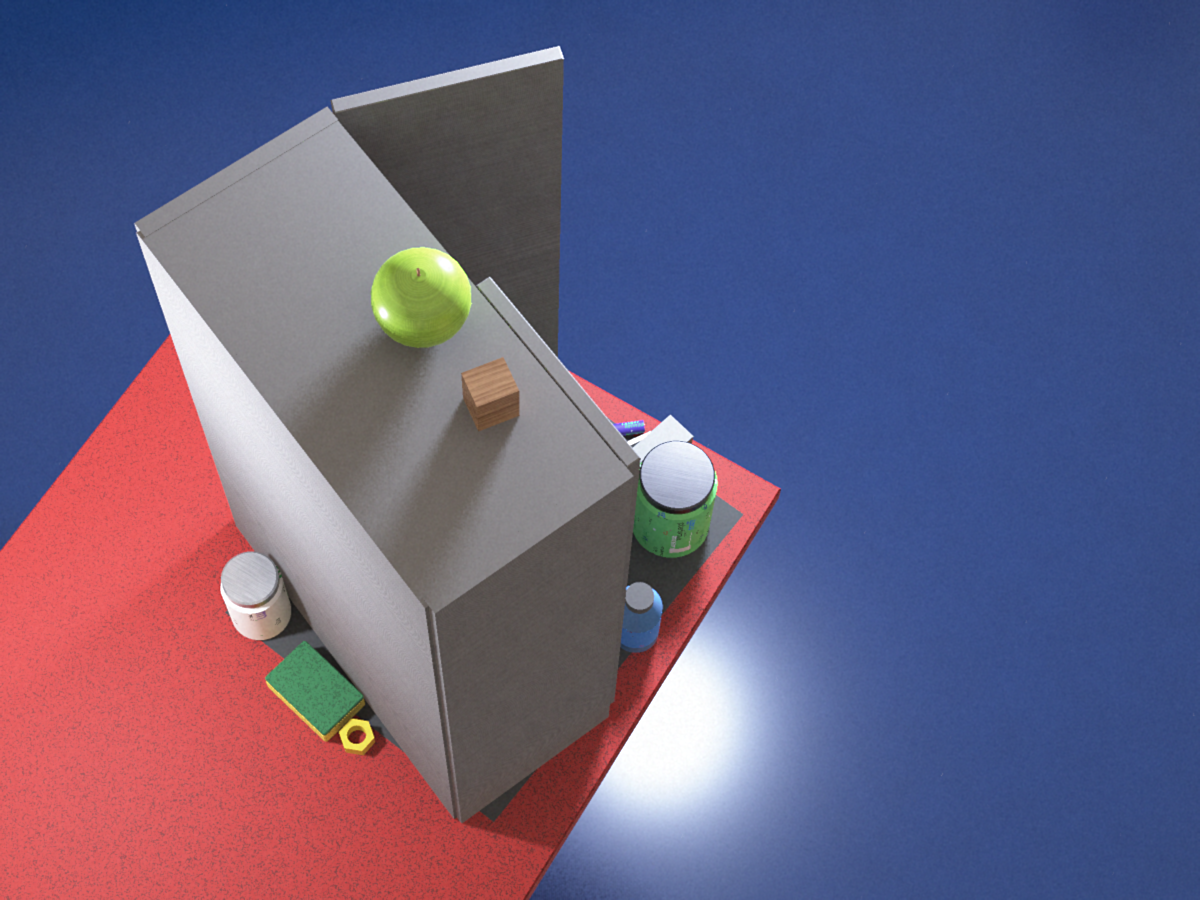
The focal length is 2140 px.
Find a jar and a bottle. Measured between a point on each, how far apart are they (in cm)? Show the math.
Jar: at (255, 595), depth ≈ 218.9 cm
Bottle: at (640, 618), depth ≈ 221.4 cm
Offset in the image plane ≈ 39.5 cm
Depth offset = 221.4 − 218.9 = 2.5 cm
Straight-line distance = √(offset in the image plane² + depth offset²) = √(39.5² + 2.5²) = 39.6 cm
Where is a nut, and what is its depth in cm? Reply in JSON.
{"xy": [353, 727], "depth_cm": 223.7}
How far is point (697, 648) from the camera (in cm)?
313.2
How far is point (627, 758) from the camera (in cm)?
306.2
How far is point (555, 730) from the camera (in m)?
2.157
